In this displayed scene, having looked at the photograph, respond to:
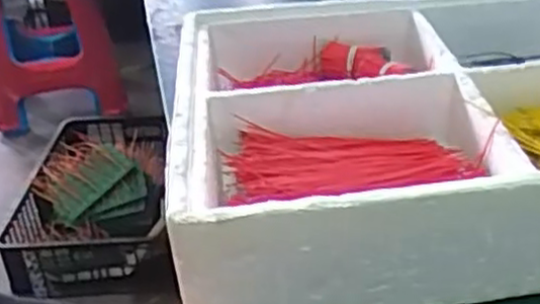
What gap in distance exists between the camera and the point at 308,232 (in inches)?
14.71

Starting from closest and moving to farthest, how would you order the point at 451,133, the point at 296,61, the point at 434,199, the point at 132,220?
the point at 434,199 → the point at 451,133 → the point at 296,61 → the point at 132,220

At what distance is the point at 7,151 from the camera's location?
98.85 inches

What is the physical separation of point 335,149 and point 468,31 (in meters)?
0.240

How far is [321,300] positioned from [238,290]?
44 mm

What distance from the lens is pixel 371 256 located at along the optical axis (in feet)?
1.251

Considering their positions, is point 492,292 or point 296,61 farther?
point 296,61

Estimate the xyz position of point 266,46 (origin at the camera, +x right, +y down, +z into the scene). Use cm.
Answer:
(-0.2, -9.3, 66.9)

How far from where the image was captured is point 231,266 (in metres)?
0.384

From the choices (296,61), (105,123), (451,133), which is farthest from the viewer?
(105,123)

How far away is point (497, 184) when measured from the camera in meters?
0.367

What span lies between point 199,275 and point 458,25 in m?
0.380

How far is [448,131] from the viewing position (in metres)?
0.475

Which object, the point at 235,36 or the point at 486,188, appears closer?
the point at 486,188

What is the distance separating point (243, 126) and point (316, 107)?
51 millimetres

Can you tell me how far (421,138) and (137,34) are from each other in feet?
8.282

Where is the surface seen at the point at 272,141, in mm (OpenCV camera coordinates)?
(3, -7, 505)

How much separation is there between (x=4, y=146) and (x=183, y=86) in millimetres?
2171

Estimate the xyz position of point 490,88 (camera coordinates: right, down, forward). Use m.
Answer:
(0.156, -0.045, 0.516)

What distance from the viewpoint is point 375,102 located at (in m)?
0.506

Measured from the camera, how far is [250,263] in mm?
383

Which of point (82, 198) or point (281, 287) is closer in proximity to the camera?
point (281, 287)

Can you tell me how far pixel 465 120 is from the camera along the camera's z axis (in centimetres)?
45.3
